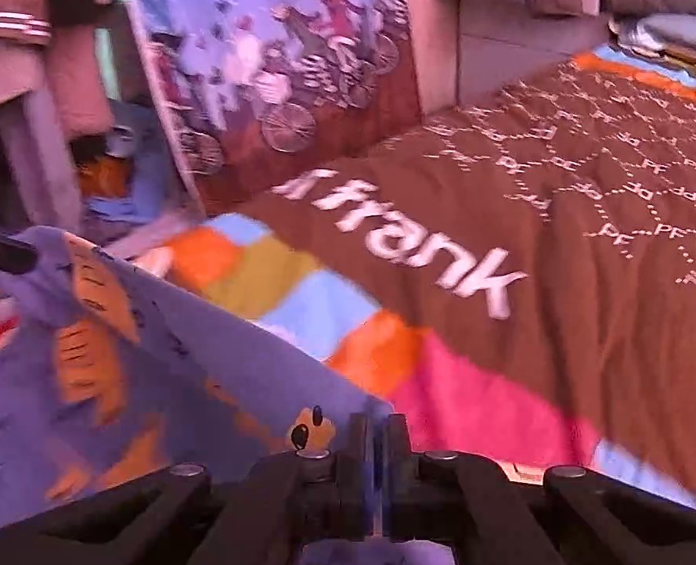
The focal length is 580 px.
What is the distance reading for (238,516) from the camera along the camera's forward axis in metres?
0.075

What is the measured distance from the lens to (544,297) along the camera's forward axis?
454 mm

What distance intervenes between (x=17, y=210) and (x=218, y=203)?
15.10 inches

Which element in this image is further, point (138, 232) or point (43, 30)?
point (138, 232)

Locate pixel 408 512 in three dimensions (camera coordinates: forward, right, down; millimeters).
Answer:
(94, 10, 39)

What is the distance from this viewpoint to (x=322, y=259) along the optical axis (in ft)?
1.618

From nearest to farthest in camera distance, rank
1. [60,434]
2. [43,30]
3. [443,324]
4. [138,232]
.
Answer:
1. [60,434]
2. [443,324]
3. [43,30]
4. [138,232]

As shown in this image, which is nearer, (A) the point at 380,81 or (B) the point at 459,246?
(B) the point at 459,246

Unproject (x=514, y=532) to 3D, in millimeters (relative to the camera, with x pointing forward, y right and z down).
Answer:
(69, 21, 33)

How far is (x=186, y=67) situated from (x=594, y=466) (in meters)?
0.823

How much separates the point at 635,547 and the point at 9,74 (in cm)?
91.8

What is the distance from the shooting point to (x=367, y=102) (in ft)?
3.753

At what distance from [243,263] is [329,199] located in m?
0.116

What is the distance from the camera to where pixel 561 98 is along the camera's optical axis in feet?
2.685

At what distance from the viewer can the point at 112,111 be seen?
1.058 meters

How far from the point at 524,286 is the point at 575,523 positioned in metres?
0.408

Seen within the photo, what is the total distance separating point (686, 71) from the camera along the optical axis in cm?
100.7

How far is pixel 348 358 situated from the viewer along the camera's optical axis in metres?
0.414

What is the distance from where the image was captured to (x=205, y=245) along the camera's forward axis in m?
0.509

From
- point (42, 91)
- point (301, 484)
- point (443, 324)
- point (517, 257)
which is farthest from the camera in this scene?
point (42, 91)

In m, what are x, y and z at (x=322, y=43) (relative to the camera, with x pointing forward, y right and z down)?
(1.018, -0.051, -0.439)

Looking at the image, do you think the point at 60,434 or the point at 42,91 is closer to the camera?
the point at 60,434

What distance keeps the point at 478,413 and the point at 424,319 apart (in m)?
0.097
